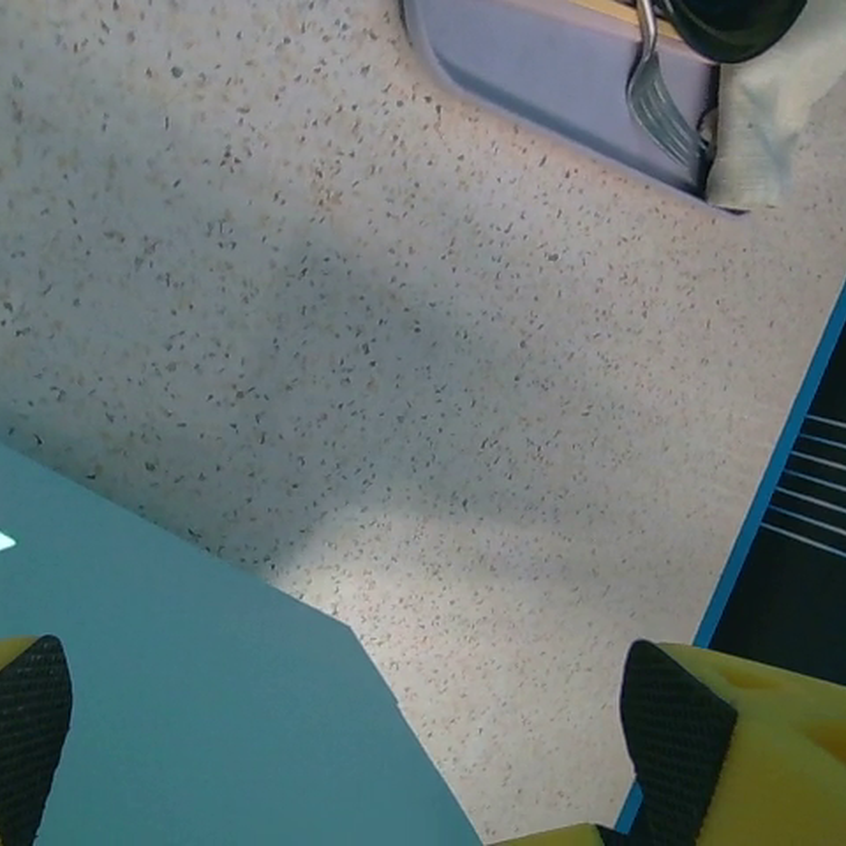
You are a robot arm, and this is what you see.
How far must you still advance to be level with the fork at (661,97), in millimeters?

~308 mm

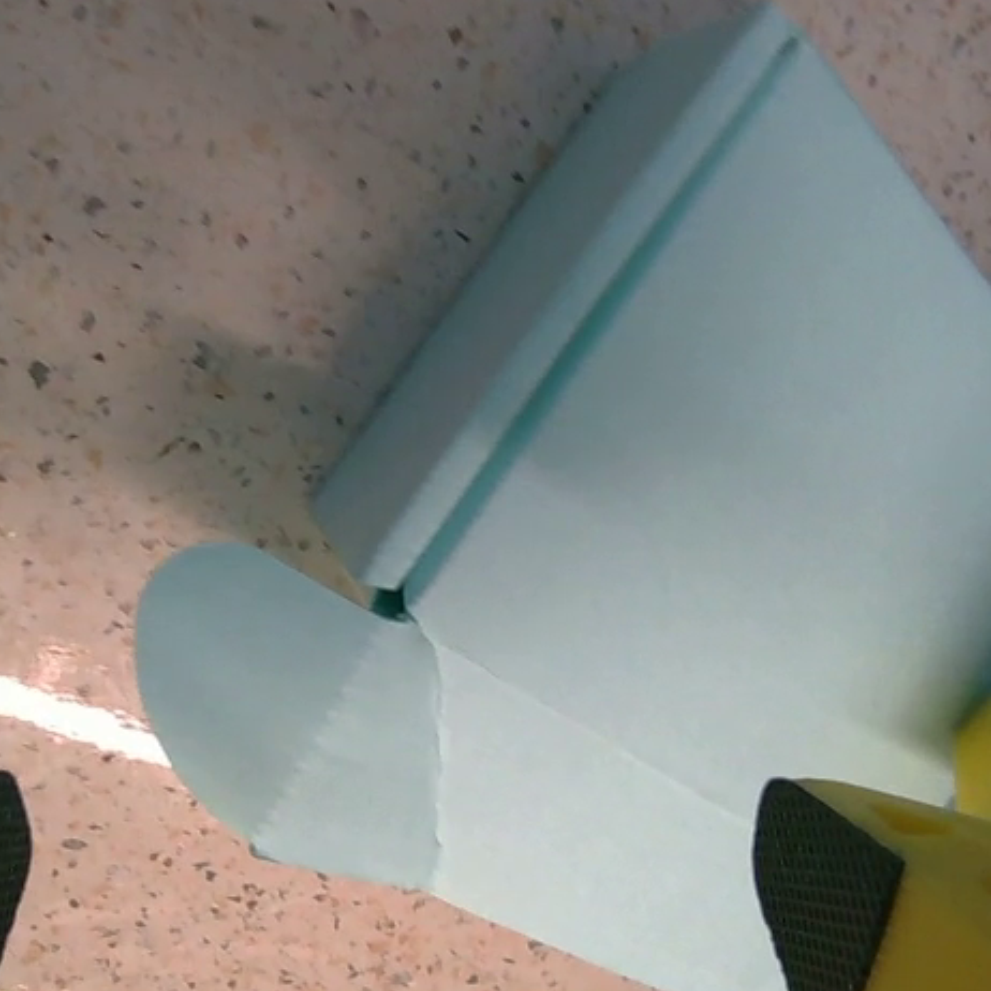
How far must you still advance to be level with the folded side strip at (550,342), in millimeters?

~54 mm

